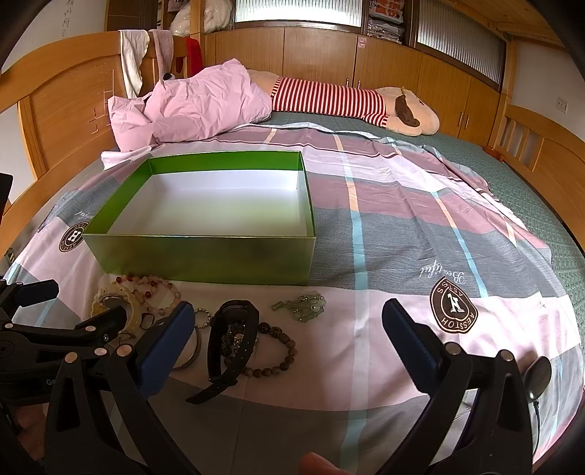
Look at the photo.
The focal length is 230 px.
> quick q: the spot at [259, 360] farther from cam than the spot at [200, 198]?
A: No
B: Yes
A
> i need the depth for the spot at [416, 407]
A: 13.5 centimetres
B: 29.1 centimetres
A
> When you look at this picture and think about how far things are from the camera, which would you say is nearer, the spot at [423, 292] or the spot at [242, 164]?
A: the spot at [242, 164]
B: the spot at [423, 292]
B
> Could you estimate how far the spot at [437, 154] is from the camera?
A: 164.8 centimetres
B: 81.2 centimetres
C: 115.7 centimetres
D: 57.0 centimetres
D
> Using depth, how far is the spot at [423, 292] from the spot at [417, 296], in cm?
1.2 centimetres
> Camera distance of the spot at [417, 296]?
A: 22.9 centimetres
B: 35.2 centimetres
A
> Based on this photo, what's the distance between the spot at [242, 164] and the spot at [200, 198]?
A: 15.8 centimetres
B: 5.0 centimetres
C: 2.8 centimetres
D: 8.9 centimetres
D
> How far is the spot at [416, 407] away from the spot at [437, 154]?
A: 111.8 centimetres
B: 70.4 centimetres
B
